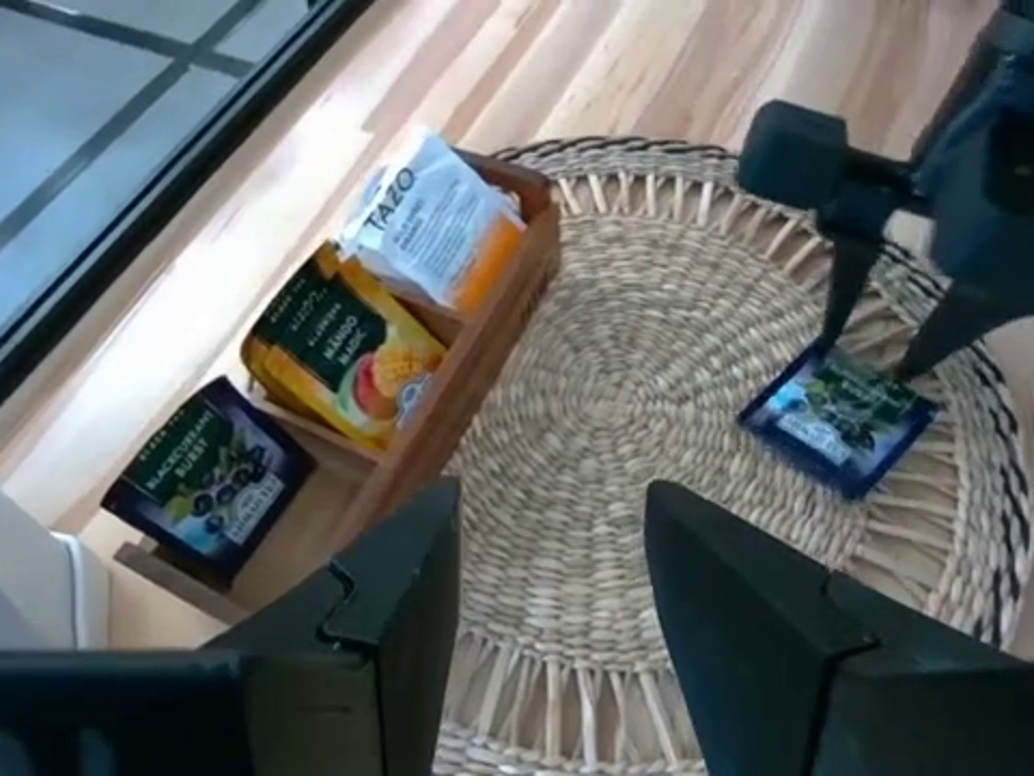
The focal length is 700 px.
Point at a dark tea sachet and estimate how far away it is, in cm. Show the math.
Location: (834, 417)
Edge pixels: (785, 371), (896, 460)
Size in the image = √((896 - 785)² + (460 - 371)²) = 142 px
Actual size ≈ 6.2 cm
Depth = focal length × actual size / size in the image = 700 × 6.2 / 142 = 30.6 cm
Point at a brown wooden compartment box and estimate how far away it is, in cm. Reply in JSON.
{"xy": [328, 499], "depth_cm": 30.8}
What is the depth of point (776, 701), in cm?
6.8
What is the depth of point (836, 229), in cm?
29.4
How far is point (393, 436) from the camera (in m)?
0.30
